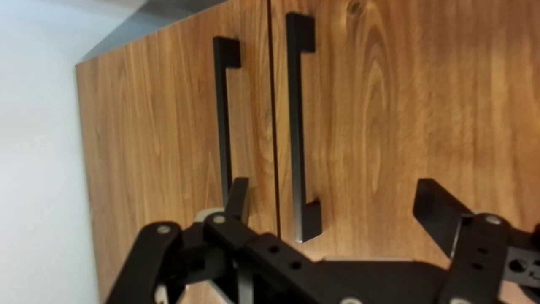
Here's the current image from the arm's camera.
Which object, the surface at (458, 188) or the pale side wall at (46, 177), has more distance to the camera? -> The pale side wall at (46, 177)
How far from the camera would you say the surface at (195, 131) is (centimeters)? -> ~44.1 centimeters
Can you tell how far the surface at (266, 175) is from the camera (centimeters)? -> ~36.0 centimeters
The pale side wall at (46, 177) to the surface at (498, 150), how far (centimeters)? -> ~82.3 centimeters
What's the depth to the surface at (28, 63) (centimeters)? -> ~66.9 centimeters
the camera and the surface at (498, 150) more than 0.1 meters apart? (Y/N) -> Y
